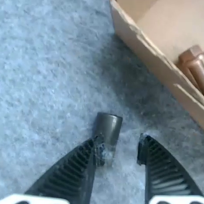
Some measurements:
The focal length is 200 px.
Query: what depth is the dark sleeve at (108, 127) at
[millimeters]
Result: 127
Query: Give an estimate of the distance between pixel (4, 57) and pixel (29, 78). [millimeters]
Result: 25
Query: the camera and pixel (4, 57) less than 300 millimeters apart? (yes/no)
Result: Yes
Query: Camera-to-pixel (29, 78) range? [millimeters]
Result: 151
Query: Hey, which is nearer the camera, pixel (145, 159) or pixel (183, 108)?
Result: pixel (145, 159)
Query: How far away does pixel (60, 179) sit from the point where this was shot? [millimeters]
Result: 88
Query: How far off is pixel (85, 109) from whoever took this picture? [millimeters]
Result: 145
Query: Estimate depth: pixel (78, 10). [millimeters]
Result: 151
